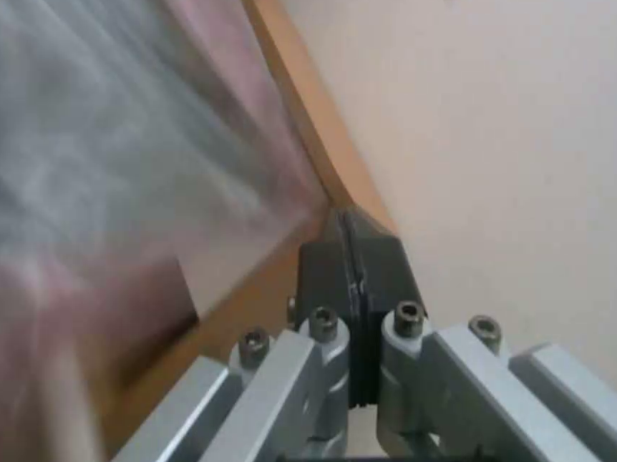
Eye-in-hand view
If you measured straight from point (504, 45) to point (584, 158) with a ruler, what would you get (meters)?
Looks like 0.176 m.

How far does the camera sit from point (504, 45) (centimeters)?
Around 54.3 cm.

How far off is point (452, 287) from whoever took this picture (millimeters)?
Maybe 553 mm.

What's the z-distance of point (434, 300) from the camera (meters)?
Estimated at 0.561 m.

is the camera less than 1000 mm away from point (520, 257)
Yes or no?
yes

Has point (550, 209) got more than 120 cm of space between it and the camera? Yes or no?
no

